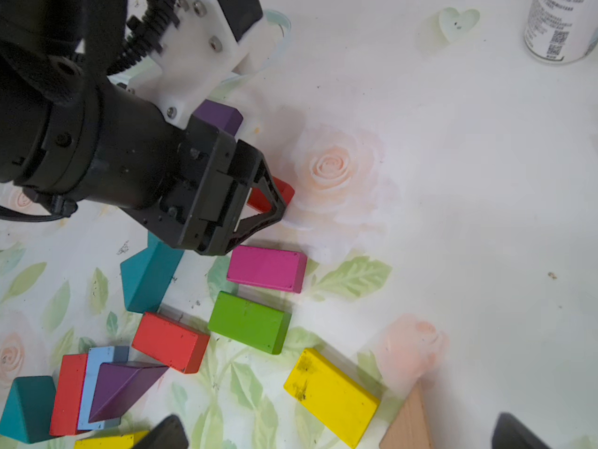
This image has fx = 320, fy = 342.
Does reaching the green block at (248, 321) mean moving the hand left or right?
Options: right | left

left

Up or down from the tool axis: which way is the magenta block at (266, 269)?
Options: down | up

down

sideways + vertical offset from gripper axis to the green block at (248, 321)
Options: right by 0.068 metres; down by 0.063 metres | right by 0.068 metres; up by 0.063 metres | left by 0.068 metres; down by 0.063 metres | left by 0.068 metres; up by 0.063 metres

left by 0.068 metres; down by 0.063 metres

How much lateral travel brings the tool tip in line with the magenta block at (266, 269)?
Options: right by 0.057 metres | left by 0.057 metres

left by 0.057 metres

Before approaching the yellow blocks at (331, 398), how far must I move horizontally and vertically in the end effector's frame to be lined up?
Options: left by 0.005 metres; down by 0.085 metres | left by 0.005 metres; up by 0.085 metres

left by 0.005 metres; down by 0.085 metres

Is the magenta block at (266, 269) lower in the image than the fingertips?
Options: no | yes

no

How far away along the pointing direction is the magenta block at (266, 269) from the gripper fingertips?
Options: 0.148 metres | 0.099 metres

0.148 metres

